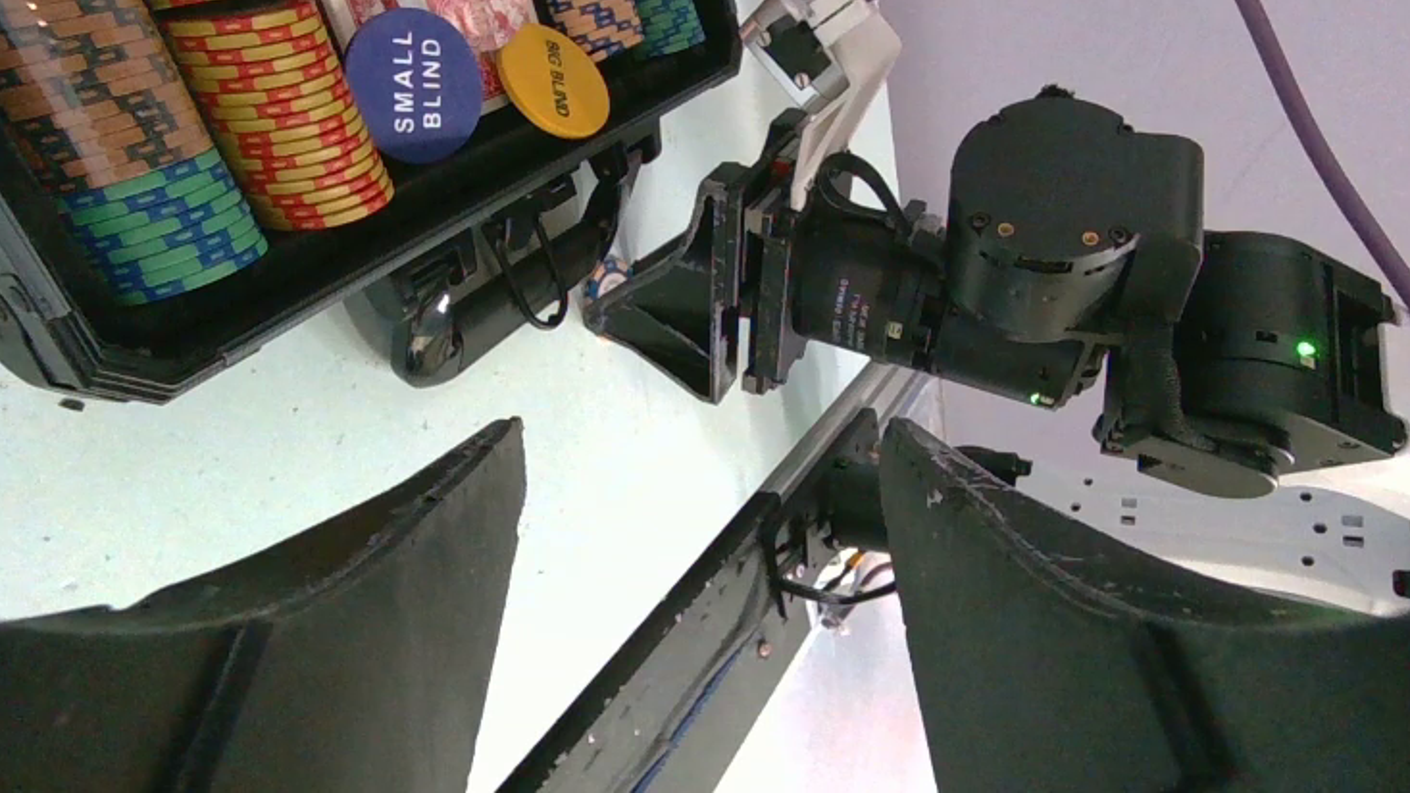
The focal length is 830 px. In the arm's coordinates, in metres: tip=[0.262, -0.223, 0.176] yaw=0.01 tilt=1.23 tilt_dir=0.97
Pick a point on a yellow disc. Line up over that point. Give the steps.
Yellow disc: at (553, 81)
Spot straight below the gripper: (201, 404)
Gap right in the picture ≈ 0.104 m
Gap up in the picture ≈ 0.114 m
Picture right, in the arm's axes = (cos(yaw), sin(yaw)) = (cos(0.01), sin(0.01)) = (1.000, 0.010)
Picture up, in the arm's axes = (-sin(yaw), cos(yaw)) = (-0.010, 1.000)
Move = gap right · picture right + gap up · picture up = 0.104 · (1.000, 0.010) + 0.114 · (-0.010, 1.000) = (0.103, 0.115) m
Goal = tip + move = (0.262, -0.223) + (0.103, 0.115) = (0.365, -0.108) m
Distance to move = √(0.103² + 0.115²) = 0.154 m
Lined up already (within 0.02 m)? 0.154 ≥ 0.02, so no
